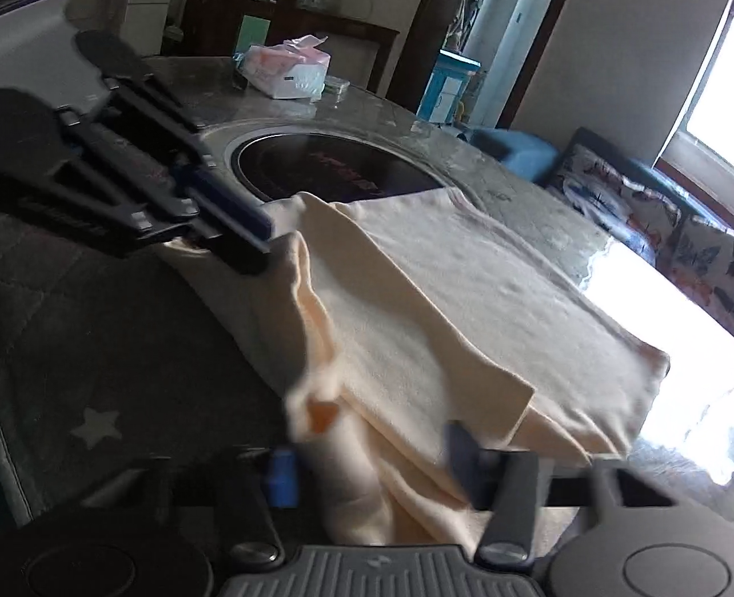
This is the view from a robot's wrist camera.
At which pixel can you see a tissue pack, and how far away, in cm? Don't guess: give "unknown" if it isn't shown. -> (288,68), 55.5 centimetres
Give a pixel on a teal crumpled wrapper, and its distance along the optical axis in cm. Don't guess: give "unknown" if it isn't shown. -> unknown
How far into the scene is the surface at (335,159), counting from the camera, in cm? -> 45.1 centimetres
